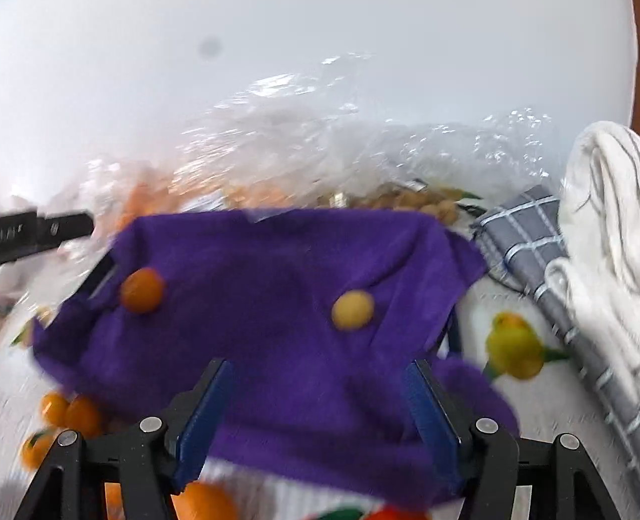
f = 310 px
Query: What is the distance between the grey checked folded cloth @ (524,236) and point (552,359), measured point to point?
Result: ~4.2 in
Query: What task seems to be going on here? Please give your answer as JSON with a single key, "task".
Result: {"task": "handling a cloth or the small round items resting on it with a gripper"}
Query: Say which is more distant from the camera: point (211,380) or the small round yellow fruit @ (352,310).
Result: Farther: the small round yellow fruit @ (352,310)
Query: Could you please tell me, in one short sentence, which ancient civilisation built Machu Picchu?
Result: The Inca built Machu Picchu.
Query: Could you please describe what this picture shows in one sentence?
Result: A two-fingered gripper with blue pads reaches towards a purple cloth with two small round fruit-like items on it, surrounded by more fruit-like items, clear plastic bags and folded cloths.
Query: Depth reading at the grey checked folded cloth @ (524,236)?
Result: 8.9 in, roughly.
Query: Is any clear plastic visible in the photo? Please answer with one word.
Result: Yes
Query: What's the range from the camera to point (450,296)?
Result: Point (450,296) sits about 7.5 in away.
